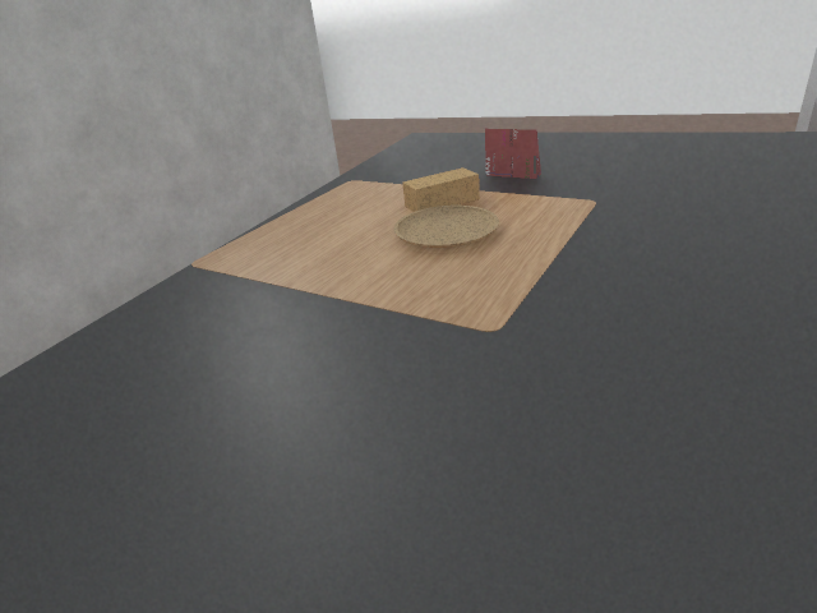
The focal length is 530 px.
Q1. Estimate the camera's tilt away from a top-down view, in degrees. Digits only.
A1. 60

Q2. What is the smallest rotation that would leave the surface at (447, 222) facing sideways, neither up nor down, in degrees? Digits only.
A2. 90

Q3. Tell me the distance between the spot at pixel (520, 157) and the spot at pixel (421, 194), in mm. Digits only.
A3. 202

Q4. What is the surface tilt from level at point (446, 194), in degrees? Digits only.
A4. 90

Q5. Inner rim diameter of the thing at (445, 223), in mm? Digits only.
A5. 125

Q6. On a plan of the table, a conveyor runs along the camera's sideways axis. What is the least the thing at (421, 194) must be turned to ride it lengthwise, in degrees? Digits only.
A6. 25

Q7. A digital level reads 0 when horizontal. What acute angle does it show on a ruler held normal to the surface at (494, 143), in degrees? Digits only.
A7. 0

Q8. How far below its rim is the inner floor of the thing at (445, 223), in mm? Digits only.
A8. 8

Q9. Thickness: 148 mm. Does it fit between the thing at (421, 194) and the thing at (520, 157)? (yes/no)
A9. no

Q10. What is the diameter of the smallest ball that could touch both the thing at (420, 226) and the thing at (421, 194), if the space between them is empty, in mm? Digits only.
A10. 8

